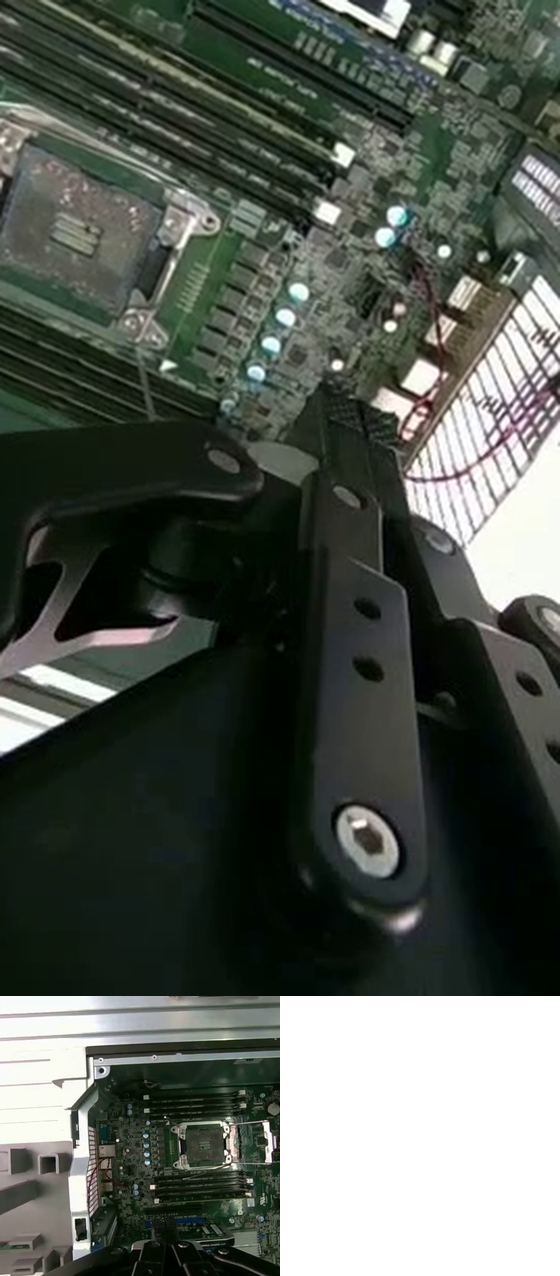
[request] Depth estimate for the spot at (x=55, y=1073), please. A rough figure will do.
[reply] 219mm.
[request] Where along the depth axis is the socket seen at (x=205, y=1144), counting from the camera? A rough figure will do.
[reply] 359mm.
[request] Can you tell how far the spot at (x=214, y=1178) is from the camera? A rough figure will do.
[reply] 356mm.
